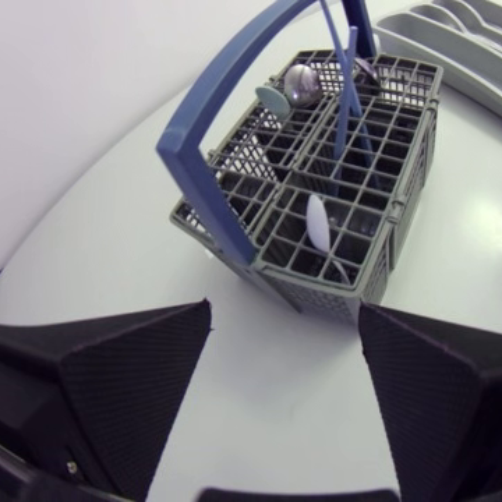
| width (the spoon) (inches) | 1 |
